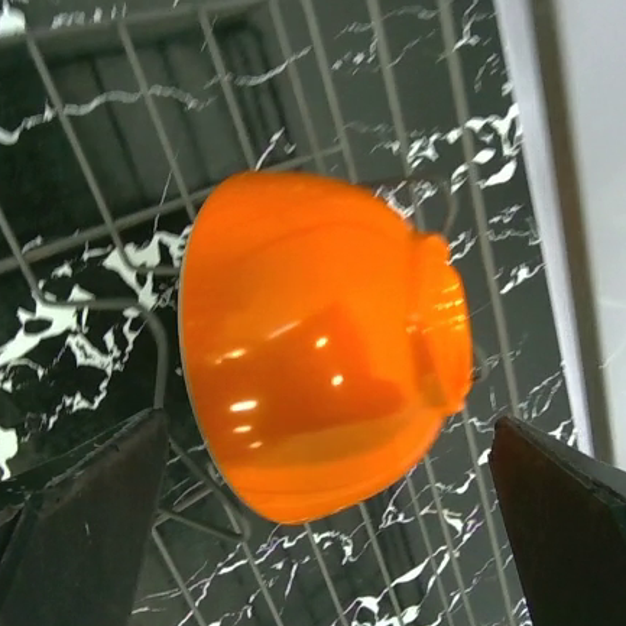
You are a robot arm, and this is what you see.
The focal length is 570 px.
How far left or right should I steer the arm to line up with the orange bowl at (327, 346) in m? Answer in a sentence. -> The off-center distance of the orange bowl at (327, 346) from the gripper centerline is 0.001 metres to the right.
Approach-axis distance from fingertips to the orange bowl at (327, 346), please. (Unit: m) Answer in a sentence. -> Counting only the direction the gripper points, the orange bowl at (327, 346) is ahead of the jaw tips by 0.014 metres.
